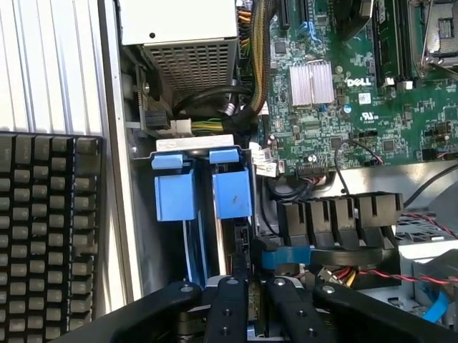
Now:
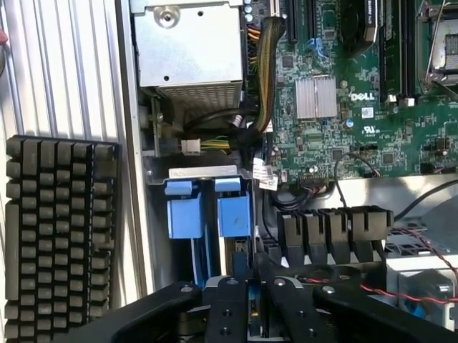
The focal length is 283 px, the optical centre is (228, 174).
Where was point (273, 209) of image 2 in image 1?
[272, 204]
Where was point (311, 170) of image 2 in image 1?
[310, 159]
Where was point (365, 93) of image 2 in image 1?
[361, 79]
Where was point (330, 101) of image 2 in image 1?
[326, 87]
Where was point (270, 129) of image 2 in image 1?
[266, 112]
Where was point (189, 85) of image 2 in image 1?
[178, 44]
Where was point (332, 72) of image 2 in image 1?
[326, 58]
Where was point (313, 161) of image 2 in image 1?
[311, 150]
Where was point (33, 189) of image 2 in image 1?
[7, 187]
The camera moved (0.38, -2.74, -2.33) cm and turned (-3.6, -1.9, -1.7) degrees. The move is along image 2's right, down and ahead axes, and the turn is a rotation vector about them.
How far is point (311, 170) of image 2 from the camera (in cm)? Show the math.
Same point in image 1: (310, 159)
Lens distortion: small
With the camera's turn undone = (310, 159) rotated by (3.6, 1.9, 1.7) degrees = (321, 143)
Shift in y = 143 - 170 = -27 px
Pixels from centre = 143 - 174 = -31 px
Depth = (focal length * move down - pixels from centre * move ahead) / shift = (283 * (-2.74) - (-31) * (-2.33)) / (-27) = (-775.42 - 72.23) / (-27) = -847.65 / (-27) = 31.4 cm
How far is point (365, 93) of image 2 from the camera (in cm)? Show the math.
Same point in image 1: (361, 79)
Lens distortion: small
With the camera's turn undone = (361, 79) rotated by (3.6, 1.9, 1.7) degrees = (379, 61)
Shift in y = 61 - 93 = -32 px
Pixels from centre = 61 - 174 = -113 px
Depth = (focal length * move down - pixels from centre * move ahead) / shift = (283 * (-2.74) - (-113) * (-2.33)) / (-32) = (-775.42 - 263.29) / (-32) = -1038.71 / (-32) = 32.5 cm
